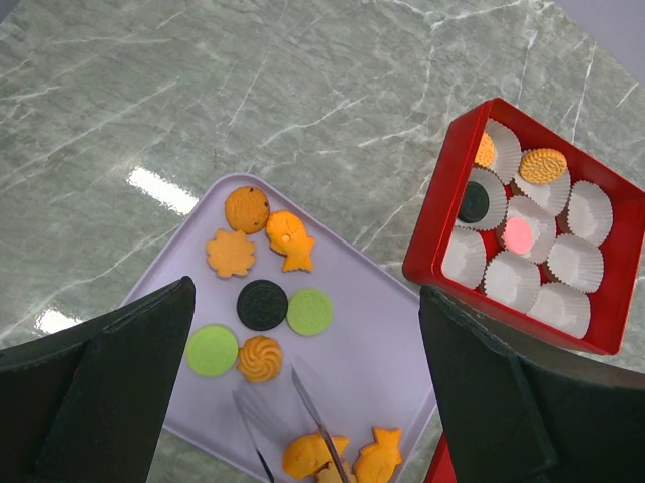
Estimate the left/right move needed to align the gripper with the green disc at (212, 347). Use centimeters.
Left by 8.9 centimeters.

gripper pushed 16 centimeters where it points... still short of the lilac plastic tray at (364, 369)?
No.

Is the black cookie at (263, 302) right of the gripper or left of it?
Left.

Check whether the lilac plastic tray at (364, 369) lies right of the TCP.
Yes.

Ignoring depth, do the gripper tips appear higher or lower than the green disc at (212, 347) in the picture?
Higher.

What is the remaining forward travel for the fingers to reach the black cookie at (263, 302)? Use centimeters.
10.1 centimeters.

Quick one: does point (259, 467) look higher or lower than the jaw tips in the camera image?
Lower.

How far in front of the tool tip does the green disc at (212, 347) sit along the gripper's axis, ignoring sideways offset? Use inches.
2.5 inches.

